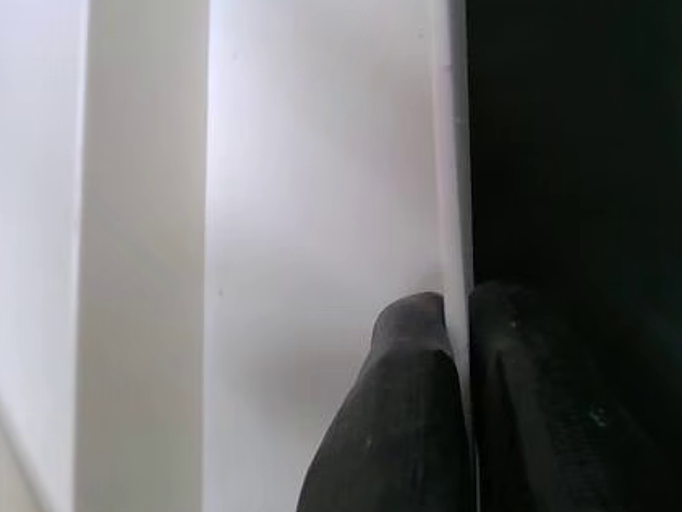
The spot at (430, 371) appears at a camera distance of 6.9 cm.
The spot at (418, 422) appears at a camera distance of 6.2 cm.
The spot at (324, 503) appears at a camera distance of 6.1 cm.
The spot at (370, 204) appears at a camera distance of 12.4 cm.
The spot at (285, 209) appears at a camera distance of 13.5 cm.
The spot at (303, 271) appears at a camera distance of 13.0 cm.
